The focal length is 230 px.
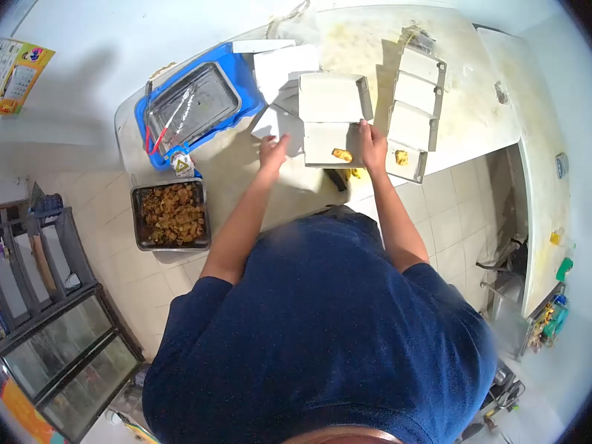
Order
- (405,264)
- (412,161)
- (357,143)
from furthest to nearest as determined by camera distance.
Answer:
(412,161)
(357,143)
(405,264)

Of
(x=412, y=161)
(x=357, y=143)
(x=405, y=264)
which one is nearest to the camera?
(x=405, y=264)

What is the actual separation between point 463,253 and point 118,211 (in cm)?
269.4

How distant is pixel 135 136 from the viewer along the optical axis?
2.202ft

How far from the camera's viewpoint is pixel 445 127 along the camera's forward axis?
65.0 centimetres

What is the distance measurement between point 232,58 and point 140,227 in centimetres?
71.0

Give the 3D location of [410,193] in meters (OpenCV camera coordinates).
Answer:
(0.798, -0.197, 1.436)

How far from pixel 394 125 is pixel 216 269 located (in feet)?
2.123

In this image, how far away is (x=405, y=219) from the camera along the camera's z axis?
46.2 centimetres

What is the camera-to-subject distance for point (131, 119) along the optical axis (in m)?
0.652

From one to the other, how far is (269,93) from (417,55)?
1.799 ft

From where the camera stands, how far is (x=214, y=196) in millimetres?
740

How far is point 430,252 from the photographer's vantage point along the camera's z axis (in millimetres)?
1469

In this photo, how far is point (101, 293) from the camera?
59.74 inches

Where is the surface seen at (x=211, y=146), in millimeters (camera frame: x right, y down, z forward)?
(-284, -257, 703)

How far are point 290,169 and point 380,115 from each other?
1.203 feet

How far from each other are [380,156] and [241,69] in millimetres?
530

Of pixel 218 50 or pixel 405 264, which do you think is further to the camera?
pixel 218 50

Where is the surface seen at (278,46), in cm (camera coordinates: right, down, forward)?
(-4.7, -54.0, 54.3)

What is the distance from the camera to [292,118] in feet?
2.102

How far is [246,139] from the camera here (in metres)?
0.700

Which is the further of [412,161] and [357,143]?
[412,161]

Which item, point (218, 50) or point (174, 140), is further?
point (174, 140)
